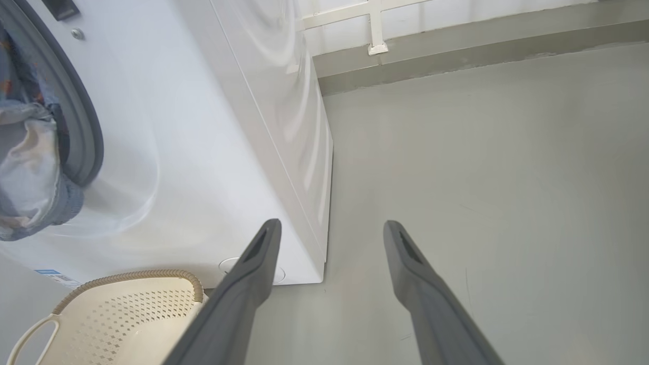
What's the distance from my viewpoint to the spot at [93, 241]?
A. 27.1 inches
B. 14.7 inches
B. 14.7 inches
How far is the spot at [184, 12] to the spot at [349, 275]?
A. 4.1 inches
B. 8.2 inches
C. 16.5 inches
C. 16.5 inches
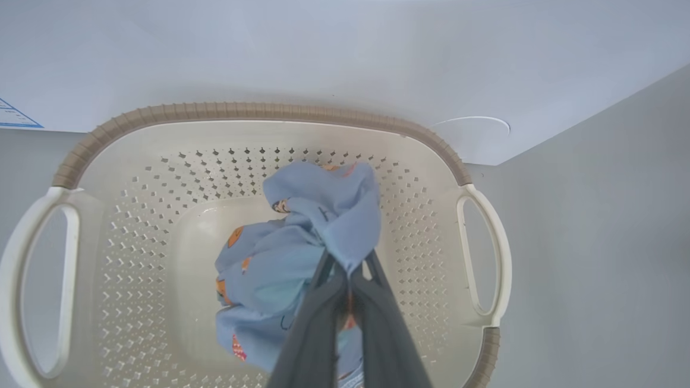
What's the distance from my viewpoint to the spot at [27, 65]?
A. 6.8 inches
B. 14.8 inches
A. 6.8 inches
How far is the spot at [167, 259] to the basket at [244, 110]?
A. 3.3 inches
B. 4.8 inches
C. 7.0 inches
D. 2.3 inches
C. 7.0 inches
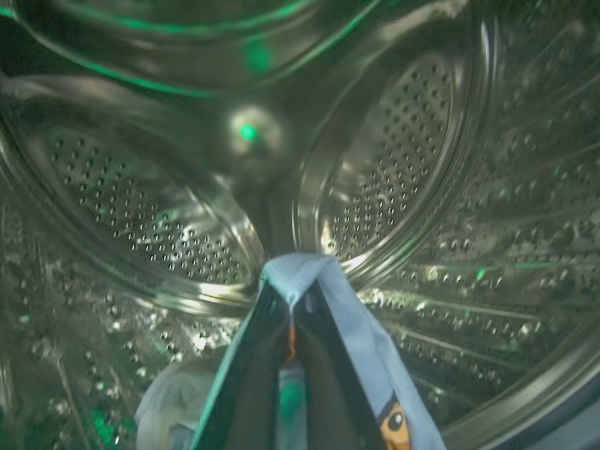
What's the distance from my viewpoint to the spot at [573, 434]?
A. 18.2 inches
B. 10.1 inches
C. 5.7 inches
D. 32.5 inches
C. 5.7 inches
How far is the spot at [573, 434] to the spot at [491, 425]?
A. 1.6 inches
B. 0.9 inches
A. 1.6 inches
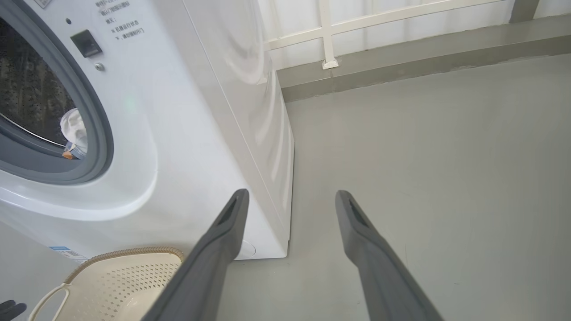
What's the distance from my viewpoint to the white railing at [330, 39]?
A. 35.3 inches
B. 17.9 inches
C. 137.2 inches
D. 69.6 inches
A. 35.3 inches
How far is the spot at [247, 40] to the white railing at [330, 39]?
A. 49.5 inches
B. 13.4 inches
C. 7.0 inches
D. 25.8 inches
D. 25.8 inches
